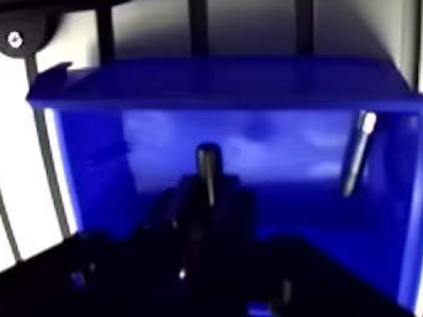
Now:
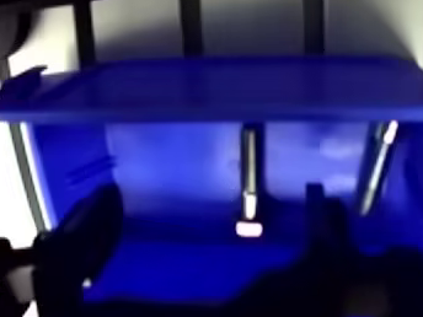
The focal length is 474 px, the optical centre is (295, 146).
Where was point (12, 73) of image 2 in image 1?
[40, 67]
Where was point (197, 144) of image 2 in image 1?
[203, 131]
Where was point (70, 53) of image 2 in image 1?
[92, 51]
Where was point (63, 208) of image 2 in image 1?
[83, 188]
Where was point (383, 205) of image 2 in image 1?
[364, 190]
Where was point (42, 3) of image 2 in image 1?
[67, 7]
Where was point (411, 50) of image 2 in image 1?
[389, 52]
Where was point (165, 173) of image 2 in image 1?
[173, 157]
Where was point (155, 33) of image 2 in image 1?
[167, 34]
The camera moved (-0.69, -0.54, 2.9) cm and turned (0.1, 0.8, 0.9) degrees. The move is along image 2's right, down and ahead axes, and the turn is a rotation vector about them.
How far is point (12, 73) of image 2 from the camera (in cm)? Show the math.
Match in image 1: (40, 67)
Lens distortion: too large to triangulate
Depth by eye ≈ 19.7 cm
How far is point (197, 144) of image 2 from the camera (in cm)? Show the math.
Match in image 1: (203, 131)
Lens distortion: small
With the camera's turn undone = (203, 131) rotated by (-0.1, -0.8, -0.9) degrees = (196, 133)
Disparity in y = 133 − 144 = -11 px
Pixels from centre = 133 − 146 = -13 px
Depth = (focal length × move down − pixels from centre × move ahead) ÷ disparity = (474 × (-0.54) − (-13) × 2.9) ÷ (-11) = (-255.96 − (-37.7)) ÷ (-11) = -218.26 ÷ (-11) = 19.8 cm
